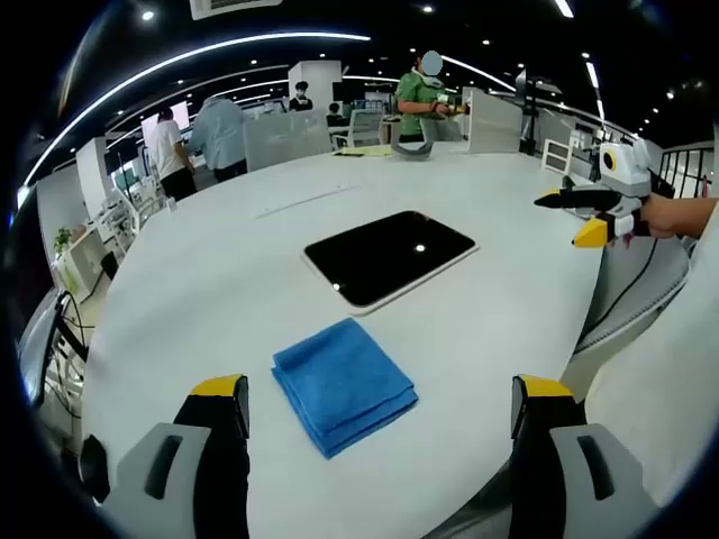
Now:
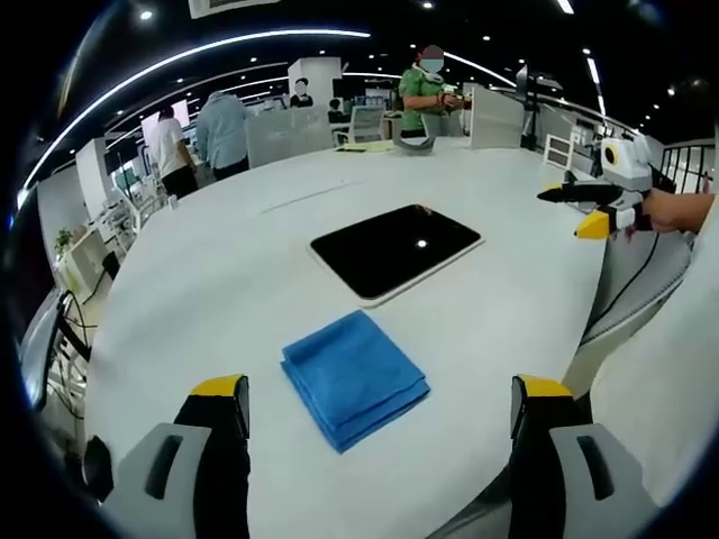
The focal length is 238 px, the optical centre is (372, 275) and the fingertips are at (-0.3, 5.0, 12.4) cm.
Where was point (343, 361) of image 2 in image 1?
[332, 369]
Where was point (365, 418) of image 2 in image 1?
[352, 425]
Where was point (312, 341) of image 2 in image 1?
[303, 349]
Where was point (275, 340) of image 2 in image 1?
[269, 344]
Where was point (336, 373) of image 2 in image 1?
[325, 380]
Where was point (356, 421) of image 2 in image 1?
[343, 428]
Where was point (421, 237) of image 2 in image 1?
[420, 242]
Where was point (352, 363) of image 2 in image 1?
[340, 371]
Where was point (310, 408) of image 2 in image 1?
[299, 414]
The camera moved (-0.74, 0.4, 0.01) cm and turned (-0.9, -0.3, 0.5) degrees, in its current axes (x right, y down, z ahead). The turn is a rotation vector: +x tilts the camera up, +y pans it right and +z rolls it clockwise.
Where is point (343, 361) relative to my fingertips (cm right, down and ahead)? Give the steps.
Match in image 1: (332, 369)
Lens distortion: small
Without the rotation = (332, 369) rotated by (0.9, 0.3, -0.5) degrees = (334, 365)
Disparity in x = 334 - 343 = -9 px, too small to triangulate
Depth ≈ 19.4 cm
Right of the camera ≈ -2.5 cm
Down from the camera ≈ 7.5 cm
From the fingertips = (right, down, depth) - fingertips = (-2.5, 7.5, 19.4) - (-0.3, 5.0, 12.4) = (-2.2, 2.5, 7.0) cm
Between the fingers? no
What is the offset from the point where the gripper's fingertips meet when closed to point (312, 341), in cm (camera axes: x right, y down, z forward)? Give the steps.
Match in image 1: (303, 349)
Lens distortion: small
Without the rotation = (303, 349) rotated by (0.9, 0.3, -0.5) degrees = (305, 345)
Disparity in x = 305 - 312 = -7 px, too small to triangulate
Depth ≈ 20.3 cm
Right of the camera ≈ -5.4 cm
Down from the camera ≈ 6.0 cm
From the fingertips = (right, down, depth) - fingertips = (-5.4, 6.0, 20.3) - (-0.3, 5.0, 12.4) = (-5.1, 1.0, 7.9) cm
Between the fingers? no
